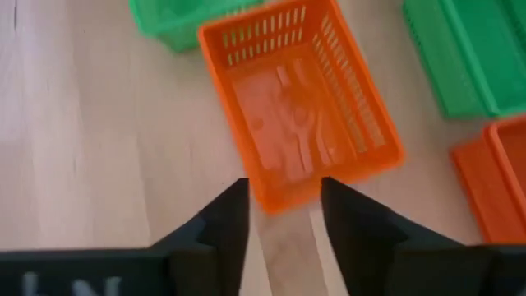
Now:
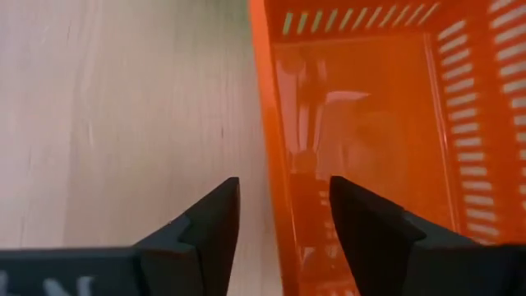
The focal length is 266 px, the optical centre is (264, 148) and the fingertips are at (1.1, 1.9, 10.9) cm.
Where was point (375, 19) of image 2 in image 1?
[273, 44]
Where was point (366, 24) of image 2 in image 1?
[270, 48]
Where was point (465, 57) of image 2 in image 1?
[326, 57]
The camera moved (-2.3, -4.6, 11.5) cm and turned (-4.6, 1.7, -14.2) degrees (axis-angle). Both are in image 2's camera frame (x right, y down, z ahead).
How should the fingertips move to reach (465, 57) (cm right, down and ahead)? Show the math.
Match in image 1: (326, 57)
Lens distortion: small
Corrected for the turn = (326, 57) rotated by (4.6, -1.7, 14.2) degrees = (343, 51)
Shift in x = 343 - 465 = -122 px
Pixels from centre = 343 - 264 = 79 px
Depth = (focal length * move right - pixels from centre * move ahead) / shift = (266 * (-2.3) - 79 * 11.5) / (-122) = (-611.8 - 908.5) / (-122) = -1520.3 / (-122) = 12.5 cm
Right of the camera ~ 9.6 cm
Down from the camera ~ -4.4 cm
Offset = (right, down, depth) - fingertips = (9.6, -4.4, 12.5) - (1.1, 1.9, 10.9) = (8.5, -6.3, 1.6) cm
If I closed now, would that point be between the fingertips? no
